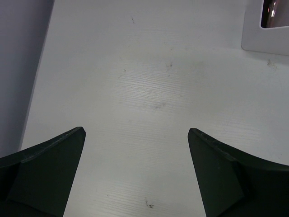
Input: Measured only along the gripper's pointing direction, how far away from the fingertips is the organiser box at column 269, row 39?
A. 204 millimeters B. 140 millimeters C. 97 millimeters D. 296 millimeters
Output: A. 204 millimeters
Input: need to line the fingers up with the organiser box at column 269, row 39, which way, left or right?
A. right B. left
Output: A. right
